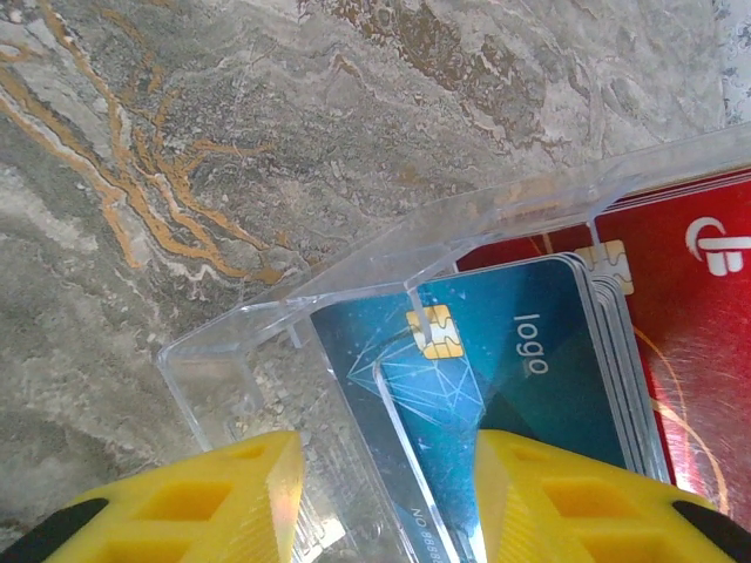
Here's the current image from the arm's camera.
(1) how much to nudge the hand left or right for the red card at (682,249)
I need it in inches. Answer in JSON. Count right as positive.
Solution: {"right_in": 1.9}
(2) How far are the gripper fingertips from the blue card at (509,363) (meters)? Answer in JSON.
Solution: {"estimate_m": 0.033}
